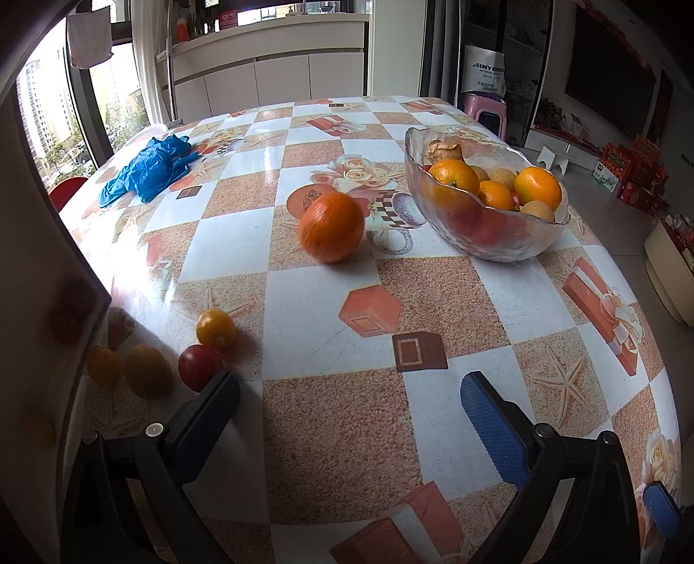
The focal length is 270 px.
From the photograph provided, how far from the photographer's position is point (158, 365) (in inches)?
4.05

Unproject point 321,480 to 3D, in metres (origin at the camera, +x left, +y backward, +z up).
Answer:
(0.011, -0.088, -0.073)

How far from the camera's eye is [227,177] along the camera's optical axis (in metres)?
0.225

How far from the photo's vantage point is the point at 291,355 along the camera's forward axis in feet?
0.398

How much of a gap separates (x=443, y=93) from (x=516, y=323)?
4.881ft

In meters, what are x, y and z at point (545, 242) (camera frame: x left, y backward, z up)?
(-0.120, -0.130, 0.033)

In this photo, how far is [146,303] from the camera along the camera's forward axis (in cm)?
13.7

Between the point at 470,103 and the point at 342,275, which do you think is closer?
the point at 342,275

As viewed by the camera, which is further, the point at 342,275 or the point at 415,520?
the point at 342,275

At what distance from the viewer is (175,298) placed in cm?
14.0

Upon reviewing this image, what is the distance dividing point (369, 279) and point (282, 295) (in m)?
0.049

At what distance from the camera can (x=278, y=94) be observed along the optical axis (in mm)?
1100

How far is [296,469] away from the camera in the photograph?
9.1cm

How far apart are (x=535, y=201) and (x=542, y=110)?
242.1cm

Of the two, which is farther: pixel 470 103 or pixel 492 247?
pixel 470 103

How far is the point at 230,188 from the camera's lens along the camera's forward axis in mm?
211

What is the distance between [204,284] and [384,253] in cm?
11.2

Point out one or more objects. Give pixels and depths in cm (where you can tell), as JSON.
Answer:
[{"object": "small yellow fruit", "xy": [216, 329], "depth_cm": 11.2}, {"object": "small red fruit", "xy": [200, 365], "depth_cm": 9.9}, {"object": "glass bowl", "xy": [499, 243]}, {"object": "blue crumpled glove", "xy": [148, 169], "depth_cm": 21.1}]
